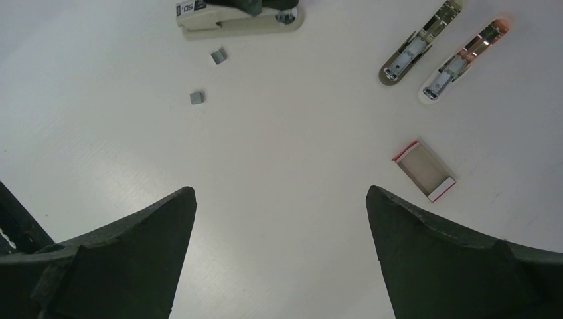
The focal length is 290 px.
(1) Robot, how far are your fingertips from the small open box? Don't guess: give 'absent' if it isn't shown.
Solution: 25.5 cm
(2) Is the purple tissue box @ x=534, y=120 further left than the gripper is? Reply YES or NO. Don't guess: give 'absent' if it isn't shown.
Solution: absent
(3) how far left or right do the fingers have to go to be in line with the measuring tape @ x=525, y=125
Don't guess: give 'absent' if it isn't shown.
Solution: absent
